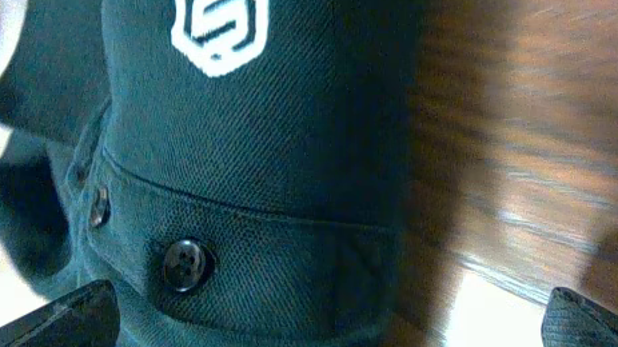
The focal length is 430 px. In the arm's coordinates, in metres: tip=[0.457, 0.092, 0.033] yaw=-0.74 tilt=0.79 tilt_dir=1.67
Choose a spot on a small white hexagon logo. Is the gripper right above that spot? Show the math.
Small white hexagon logo: at (220, 24)
Where the gripper would land: (393, 297)
Offset right in the picture ~ -0.022 m
Offset up in the picture ~ 0.068 m
Picture right, in the arm's axes = (cos(yaw), sin(yaw)) = (cos(-0.74), sin(-0.74)) = (0.738, -0.674)
Picture up, in the arm's axes = (-sin(yaw), cos(yaw)) = (0.674, 0.738)
Move = offset right * picture right + offset up * picture up = -0.022 * (0.738, -0.674) + 0.068 * (0.674, 0.738) = (0.030, 0.065) m
Target = tip + move = (0.457, 0.092) + (0.030, 0.065) = (0.487, 0.157) m
Length of the move = sqrt(0.030**2 + 0.065**2) = 0.072 m
Lined up (within 0.02 m)? 0.072 >= 0.02, so no
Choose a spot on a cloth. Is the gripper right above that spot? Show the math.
Cloth: at (196, 96)
Where the gripper would land: (393, 297)
Offset right in the picture ~ -0.030 m
Offset up in the picture ~ 0.052 m
Picture right, in the arm's axes = (cos(yaw), sin(yaw)) = (cos(-0.74), sin(-0.74)) = (0.738, -0.674)
Picture up, in the arm's axes = (-sin(yaw), cos(yaw)) = (0.674, 0.738)
Move = offset right * picture right + offset up * picture up = -0.030 * (0.738, -0.674) + 0.052 * (0.674, 0.738) = (0.013, 0.059) m
Target = tip + move = (0.457, 0.092) + (0.013, 0.059) = (0.470, 0.151) m
Length of the move = sqrt(0.013**2 + 0.059**2) = 0.060 m
Lined up (within 0.02 m)? 0.060 >= 0.02, so no
